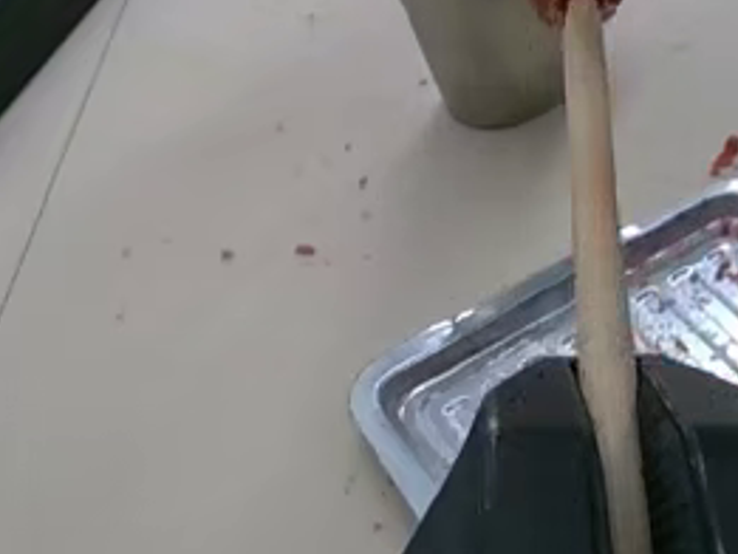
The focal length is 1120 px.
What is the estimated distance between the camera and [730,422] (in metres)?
0.07

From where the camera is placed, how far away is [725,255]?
30.5 centimetres

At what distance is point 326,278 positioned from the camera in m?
0.36

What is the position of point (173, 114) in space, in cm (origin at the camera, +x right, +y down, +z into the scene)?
(-7.6, -6.4, 46.1)

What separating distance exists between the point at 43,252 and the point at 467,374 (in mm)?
187

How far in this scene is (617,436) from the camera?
0.267ft

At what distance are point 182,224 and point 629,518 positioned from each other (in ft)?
1.12

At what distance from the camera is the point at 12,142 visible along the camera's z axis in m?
0.48

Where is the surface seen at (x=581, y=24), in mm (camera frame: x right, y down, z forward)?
(26, -32, 138)

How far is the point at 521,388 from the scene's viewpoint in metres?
0.08

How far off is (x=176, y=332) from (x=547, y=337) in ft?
0.41

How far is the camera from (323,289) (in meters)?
0.36

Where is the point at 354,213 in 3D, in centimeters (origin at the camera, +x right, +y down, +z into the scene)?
(-0.4, -2.1, 38.1)

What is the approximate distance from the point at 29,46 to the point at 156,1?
6.1 cm

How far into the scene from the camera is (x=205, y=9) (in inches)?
20.33

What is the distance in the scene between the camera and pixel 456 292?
1.105ft
